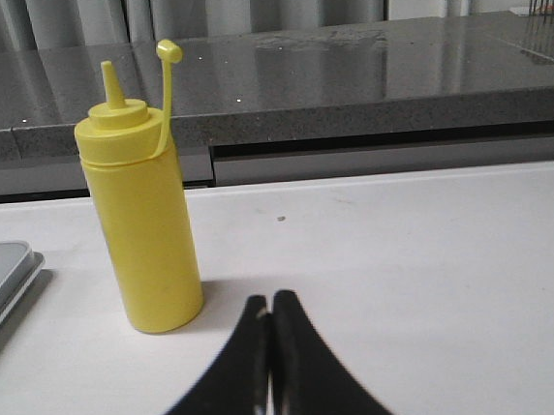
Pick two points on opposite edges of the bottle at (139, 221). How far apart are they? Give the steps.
Actual size ≈ 17.8 cm
Opposite edges: (128, 99), (149, 332)
Size in the image = √((149 - 128)² + (332 - 99)²) = 234 px
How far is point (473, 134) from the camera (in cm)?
59.2
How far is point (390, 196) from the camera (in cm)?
53.9
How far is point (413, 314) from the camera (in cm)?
37.0
